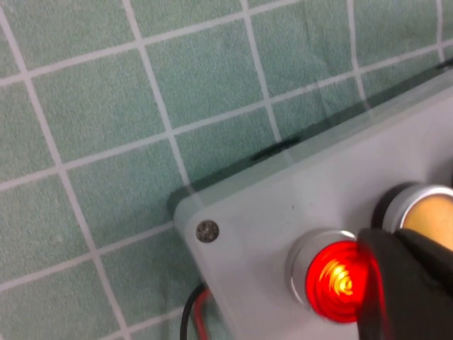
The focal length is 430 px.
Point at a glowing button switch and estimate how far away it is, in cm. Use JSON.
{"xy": [335, 281], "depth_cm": 11.5}
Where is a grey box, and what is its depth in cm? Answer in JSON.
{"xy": [283, 205], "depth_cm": 12.5}
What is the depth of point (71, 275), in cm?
17.8
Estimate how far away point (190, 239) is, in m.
0.12
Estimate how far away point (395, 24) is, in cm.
19.3
